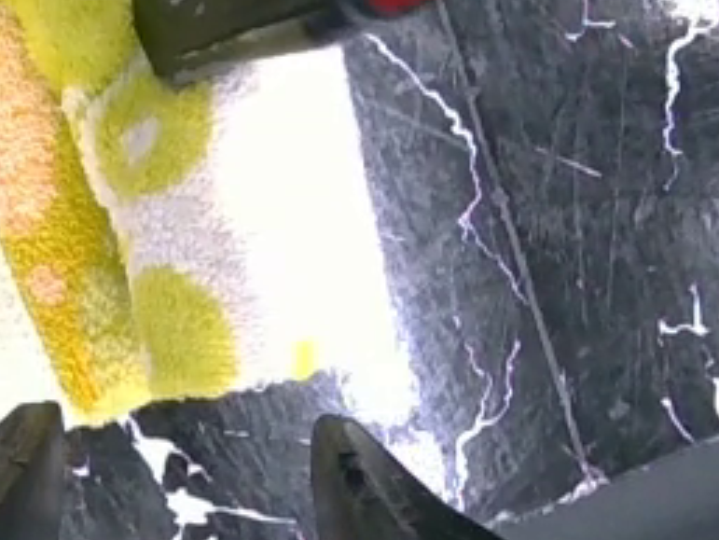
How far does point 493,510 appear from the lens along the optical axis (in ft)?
0.766

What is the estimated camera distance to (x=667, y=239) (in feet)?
0.757

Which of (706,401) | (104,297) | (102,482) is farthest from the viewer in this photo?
(706,401)

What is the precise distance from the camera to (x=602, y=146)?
22.4 centimetres

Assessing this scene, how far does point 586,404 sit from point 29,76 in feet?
0.426

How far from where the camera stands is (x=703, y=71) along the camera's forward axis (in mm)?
226

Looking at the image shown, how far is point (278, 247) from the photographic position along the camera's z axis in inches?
6.56

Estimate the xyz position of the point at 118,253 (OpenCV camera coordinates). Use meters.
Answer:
(-0.043, -0.003, 0.191)

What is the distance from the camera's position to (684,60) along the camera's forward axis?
225 mm

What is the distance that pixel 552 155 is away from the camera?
0.730ft

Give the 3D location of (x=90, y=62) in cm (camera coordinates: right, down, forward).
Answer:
(-4.2, -3.3, 16.9)

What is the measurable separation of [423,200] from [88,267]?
0.068m

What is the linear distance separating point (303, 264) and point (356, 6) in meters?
0.072

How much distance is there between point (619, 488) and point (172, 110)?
5.20 inches

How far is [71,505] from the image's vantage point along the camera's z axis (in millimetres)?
214

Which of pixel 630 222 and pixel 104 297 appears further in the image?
pixel 630 222

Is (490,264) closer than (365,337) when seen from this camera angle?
No

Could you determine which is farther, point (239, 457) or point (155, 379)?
point (239, 457)

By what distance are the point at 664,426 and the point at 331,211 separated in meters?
0.104

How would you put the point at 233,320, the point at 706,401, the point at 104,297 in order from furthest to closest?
the point at 706,401
the point at 104,297
the point at 233,320

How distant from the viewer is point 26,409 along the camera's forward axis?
0.153m

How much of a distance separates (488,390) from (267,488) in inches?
1.95

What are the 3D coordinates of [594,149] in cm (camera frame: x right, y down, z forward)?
(4.5, -2.3, 22.4)
